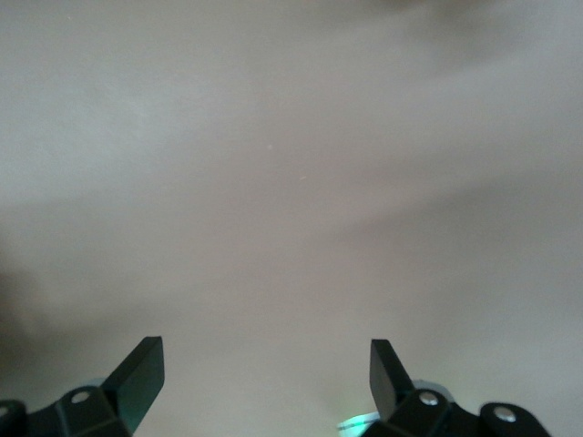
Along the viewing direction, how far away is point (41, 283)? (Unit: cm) Maybe 57.4cm.
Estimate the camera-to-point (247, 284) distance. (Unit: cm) The camera is 58.5cm from point (247, 284).
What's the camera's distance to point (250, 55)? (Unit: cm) I'd estimate 49.4cm.
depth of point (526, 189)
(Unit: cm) About 55.6cm from the camera.
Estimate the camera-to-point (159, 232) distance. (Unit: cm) It's roughly 55.8cm from the lens.
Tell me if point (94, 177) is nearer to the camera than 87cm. yes
